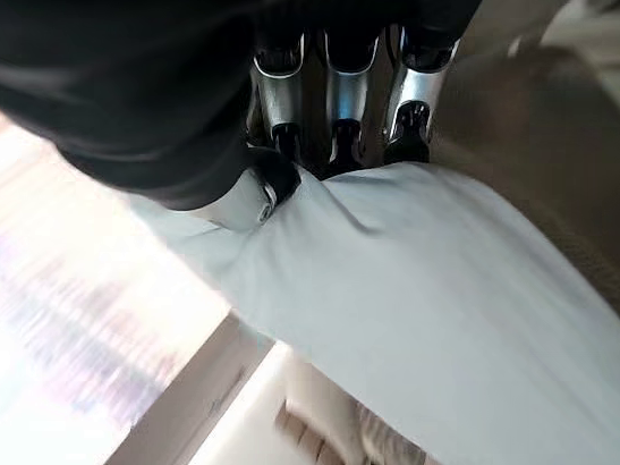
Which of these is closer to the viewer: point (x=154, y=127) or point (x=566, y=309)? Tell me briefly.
Point (x=154, y=127), it seems.
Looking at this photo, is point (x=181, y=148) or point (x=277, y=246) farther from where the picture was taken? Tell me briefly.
Point (x=277, y=246) is further away.
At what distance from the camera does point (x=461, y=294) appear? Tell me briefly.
Depth: 0.099m.
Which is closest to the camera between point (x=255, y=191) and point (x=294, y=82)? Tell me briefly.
Point (x=255, y=191) is the nearer one.
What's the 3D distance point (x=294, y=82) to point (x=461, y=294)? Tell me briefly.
0.083m or so.
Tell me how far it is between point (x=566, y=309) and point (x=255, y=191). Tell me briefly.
0.089m or so.
